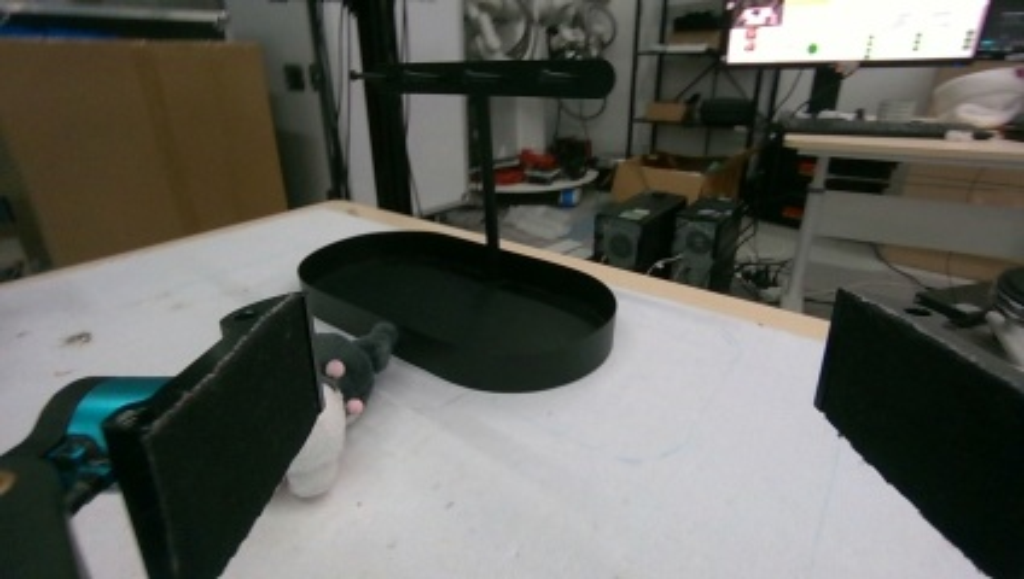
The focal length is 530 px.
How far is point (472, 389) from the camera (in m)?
0.341
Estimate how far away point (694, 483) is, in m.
0.265
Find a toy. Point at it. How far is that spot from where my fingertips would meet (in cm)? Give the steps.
Where the fingertips would meet: at (553, 319), depth: about 11.2 cm
Toy: at (351, 358), depth: about 29.8 cm
Ahead = object depth - fingertip depth = 29.8 - 11.2 = 18.6 cm
Right of the fingertips: about -10.0 cm
Down from the fingertips: about 3.3 cm
Distance = sqrt(ahead^2 + right^2 + down^2) = sqrt(18.6^2 + (-10.0)^2 + 3.3^2) = 21.4 cm
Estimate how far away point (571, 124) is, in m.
3.431
